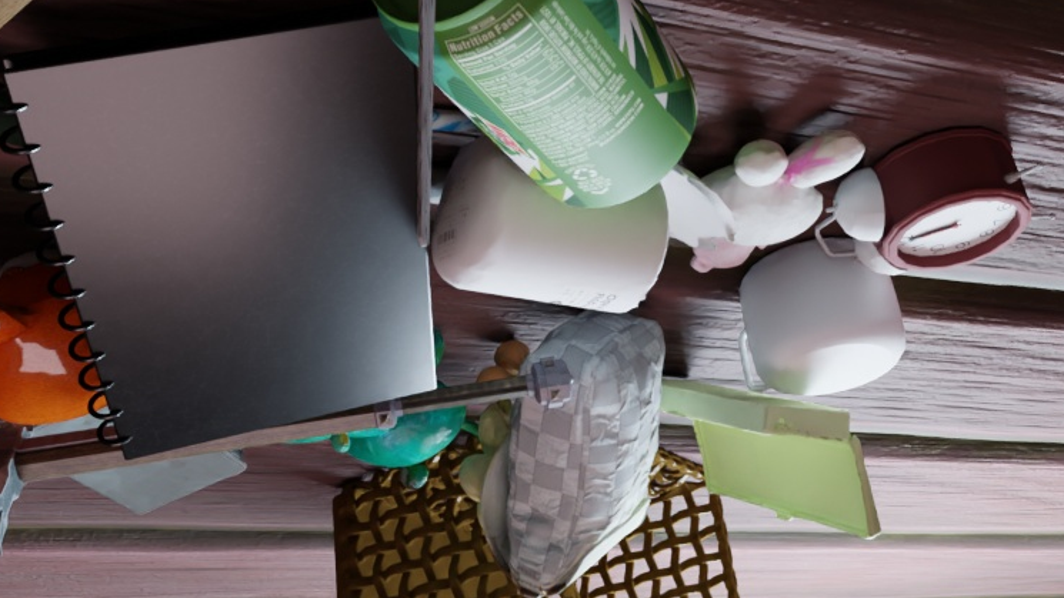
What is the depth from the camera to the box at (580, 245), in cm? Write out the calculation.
Edge pixels: (444, 190), (728, 234)
Real size across the line of sight ≈ 14.2 cm
Size in the image = √((728 - 444)² + (234 - 190)²) = 287 px
Focal length ≈ 1310 px
Distance from the camera = focal length × real size / size in the image = 1310 × 14.2 / 287 = 64.8 cm
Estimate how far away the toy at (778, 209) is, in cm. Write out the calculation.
Edge pixels: (693, 246), (857, 164)
Real size across the line of sight ≈ 9.7 cm
Size in the image = √((857 - 693)² + (246 - 164)²) = 183 px
Distance from the camera = focal length × real size / size in the image = 1310 × 9.7 / 183 = 69.4 cm
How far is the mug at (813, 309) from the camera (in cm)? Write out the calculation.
Edge pixels: (741, 319), (902, 319)
Real size across the line of sight ≈ 9.9 cm
Size in the image = 902 - 741 = 161 px
Distance from the camera = focal length × real size / size in the image = 1310 × 9.9 / 161 = 80.6 cm
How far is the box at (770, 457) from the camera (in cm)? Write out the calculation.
Edge pixels: (664, 380), (878, 531)
Real size across the line of sight ≈ 17.2 cm
Size in the image = √((878 - 664)² + (531 - 380)²) = 262 px
Distance from the camera = focal length × real size / size in the image = 1310 × 17.2 / 262 = 86.0 cm
